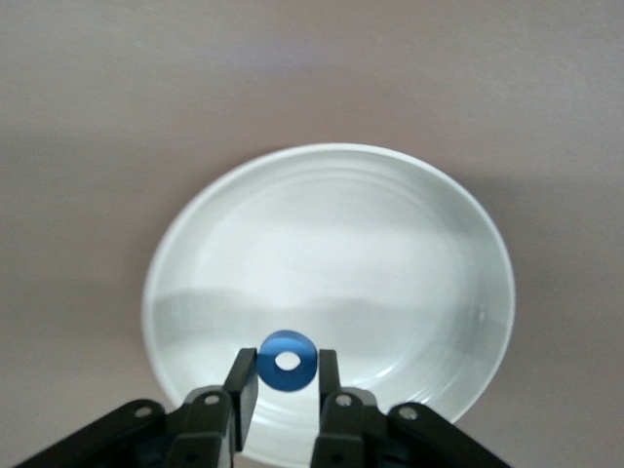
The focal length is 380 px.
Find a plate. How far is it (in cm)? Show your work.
Position in the image: (352, 246)
Endpoints: (150, 267), (513, 289)
Size in the image = √((513 − 150)² + (289 − 267)²) = 364 px
Actual size ≈ 18.8 cm
Distance from the camera = focal length × actual size / size in the image = 380 × 18.8 / 364 = 19.6 cm
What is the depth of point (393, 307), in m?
0.224
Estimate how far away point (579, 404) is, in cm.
25.9
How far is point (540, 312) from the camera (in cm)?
23.5
